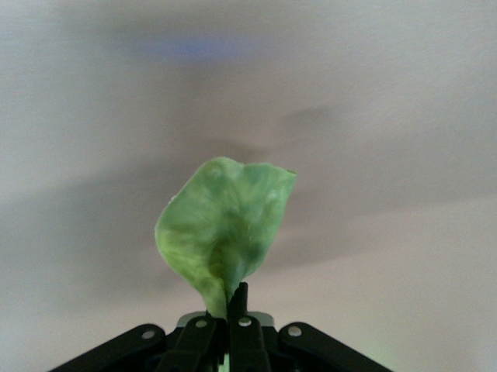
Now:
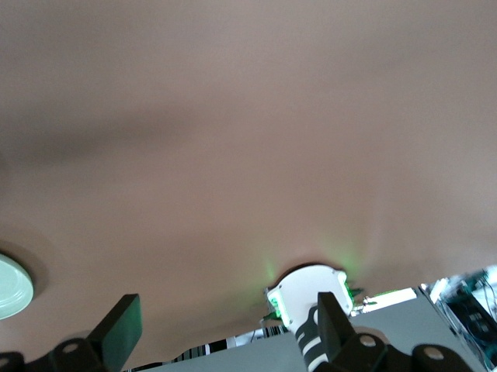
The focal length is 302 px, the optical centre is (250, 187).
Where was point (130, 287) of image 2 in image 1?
out of view
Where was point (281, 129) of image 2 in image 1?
[283, 267]
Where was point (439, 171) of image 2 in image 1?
out of view
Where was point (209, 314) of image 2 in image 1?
out of view
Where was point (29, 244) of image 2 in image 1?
out of view
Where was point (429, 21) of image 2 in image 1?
out of view
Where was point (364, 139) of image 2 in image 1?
[452, 286]
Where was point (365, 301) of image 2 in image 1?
out of view
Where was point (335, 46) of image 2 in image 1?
[390, 134]
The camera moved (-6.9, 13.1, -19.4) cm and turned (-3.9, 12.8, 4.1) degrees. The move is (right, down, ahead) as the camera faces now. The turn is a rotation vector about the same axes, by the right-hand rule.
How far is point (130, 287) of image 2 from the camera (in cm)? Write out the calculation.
Match in image 1: out of view, so can't triangulate
Depth ~ 59.4 cm
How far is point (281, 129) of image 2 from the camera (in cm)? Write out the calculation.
Match in image 1: (283, 267)
Lens distortion: small
With the camera's turn undone = (283, 267) rotated by (3.9, -12.8, -4.1) degrees = (220, 245)
Shift in y = 245 - 129 = 116 px
Pixels from centre = 245 - 187 = 58 px
Depth = (focal length * move down - pixels from centre * move ahead) / shift = (302 * 13.1 - 58 * (-19.4)) / 116 = (3956.2 - (-1125.2)) / 116 = 5081.4 / 116 = 43.8 cm
